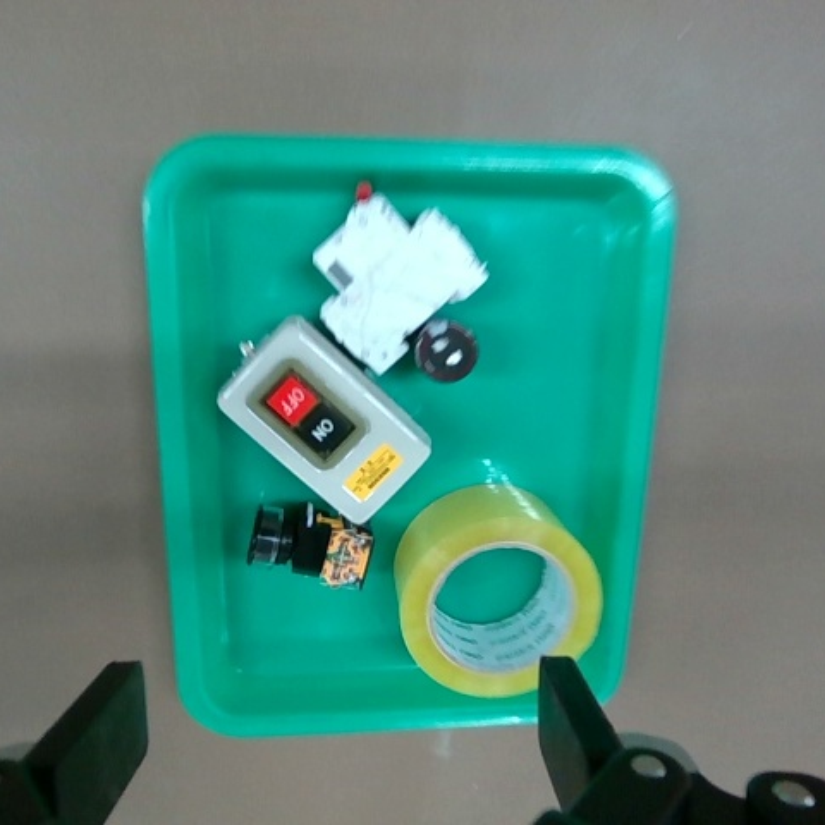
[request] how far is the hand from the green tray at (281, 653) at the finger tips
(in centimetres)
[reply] roughly 26.5 cm
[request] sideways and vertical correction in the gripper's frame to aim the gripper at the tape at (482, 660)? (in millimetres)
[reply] It's 64 mm right and 94 mm down in the gripper's frame.
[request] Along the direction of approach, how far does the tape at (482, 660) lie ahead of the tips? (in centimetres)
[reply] Looks like 20.9 cm.
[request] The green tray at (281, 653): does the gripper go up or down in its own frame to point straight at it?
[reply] Go down.
